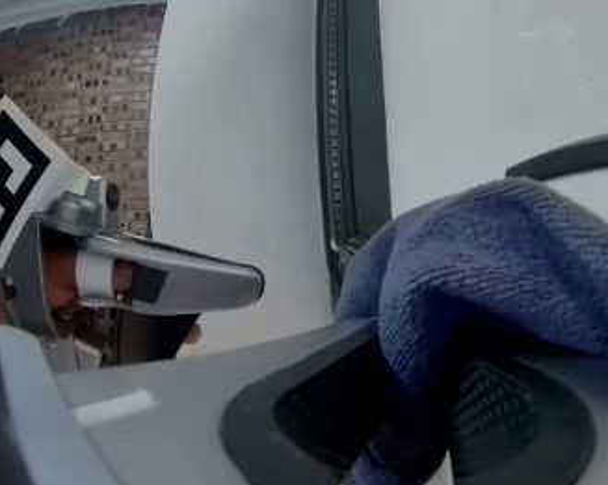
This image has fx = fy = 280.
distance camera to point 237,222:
474 millimetres
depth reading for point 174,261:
162 millimetres
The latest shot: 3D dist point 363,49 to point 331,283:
384 millimetres
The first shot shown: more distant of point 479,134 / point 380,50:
point 380,50
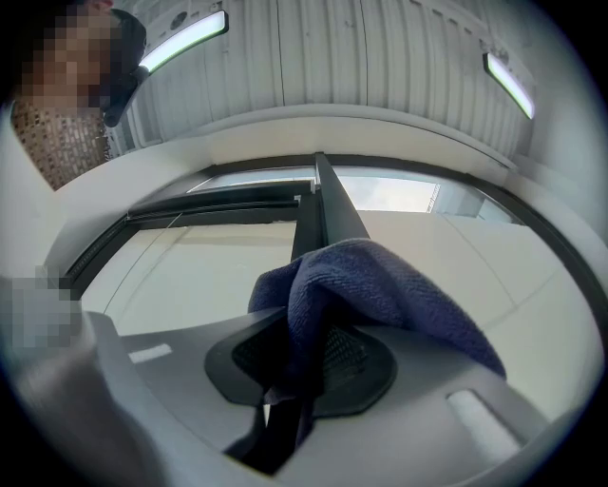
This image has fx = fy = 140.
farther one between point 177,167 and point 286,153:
point 286,153
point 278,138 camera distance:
970 millimetres
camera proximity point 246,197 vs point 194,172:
point 246,197
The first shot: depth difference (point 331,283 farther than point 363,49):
131 millimetres
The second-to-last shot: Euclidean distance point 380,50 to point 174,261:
400 millimetres
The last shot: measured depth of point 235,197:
356 millimetres
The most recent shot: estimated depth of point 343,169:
1037 millimetres
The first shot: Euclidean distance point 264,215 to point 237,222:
46 millimetres
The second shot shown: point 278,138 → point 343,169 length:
567 millimetres
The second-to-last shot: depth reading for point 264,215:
475 millimetres
